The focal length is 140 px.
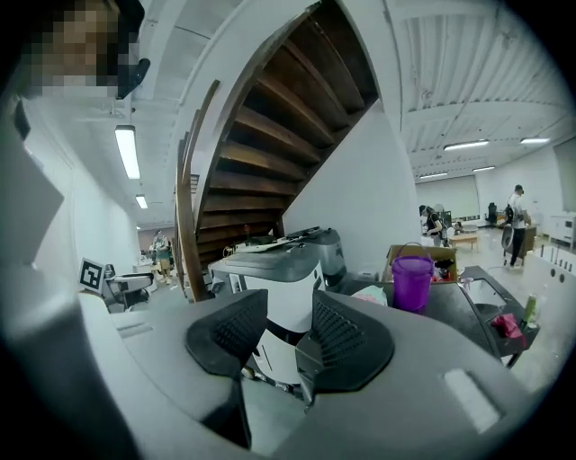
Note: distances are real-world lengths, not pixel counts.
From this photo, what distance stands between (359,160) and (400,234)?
91.9 centimetres

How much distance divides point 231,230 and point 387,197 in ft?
6.38

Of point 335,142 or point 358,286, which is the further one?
point 335,142

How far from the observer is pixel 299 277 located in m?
0.61

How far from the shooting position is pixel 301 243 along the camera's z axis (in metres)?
0.77

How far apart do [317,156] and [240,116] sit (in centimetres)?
100.0

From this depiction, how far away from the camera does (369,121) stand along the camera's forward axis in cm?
117.9

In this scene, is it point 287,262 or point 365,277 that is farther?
point 365,277

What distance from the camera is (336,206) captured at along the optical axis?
1.58 m

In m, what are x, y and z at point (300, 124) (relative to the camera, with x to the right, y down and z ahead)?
(0.098, -0.895, 1.035)

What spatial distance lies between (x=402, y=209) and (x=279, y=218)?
1.67 meters

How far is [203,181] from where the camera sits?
94.2 cm

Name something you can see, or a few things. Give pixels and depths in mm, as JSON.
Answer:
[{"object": "white machine", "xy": [288, 305], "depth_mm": 570}]

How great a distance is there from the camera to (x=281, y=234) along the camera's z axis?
2204 mm

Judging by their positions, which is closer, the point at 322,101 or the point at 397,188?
the point at 322,101

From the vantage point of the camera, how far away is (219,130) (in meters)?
0.72

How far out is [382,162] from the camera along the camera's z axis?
3.989 feet

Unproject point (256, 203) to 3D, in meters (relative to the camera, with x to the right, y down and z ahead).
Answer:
(-0.389, -0.272, 1.614)
